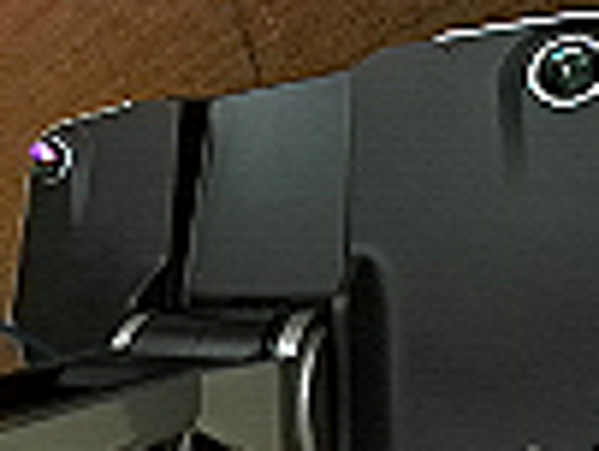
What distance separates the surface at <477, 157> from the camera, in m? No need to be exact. About 0.44 metres
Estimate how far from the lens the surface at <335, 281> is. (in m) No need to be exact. About 0.48 metres
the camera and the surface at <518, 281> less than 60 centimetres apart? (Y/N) Y
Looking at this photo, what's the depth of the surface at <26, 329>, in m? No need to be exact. About 0.61 metres
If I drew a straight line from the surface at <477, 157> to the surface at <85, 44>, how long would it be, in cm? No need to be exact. About 74 centimetres
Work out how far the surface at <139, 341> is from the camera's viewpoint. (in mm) About 411 millimetres
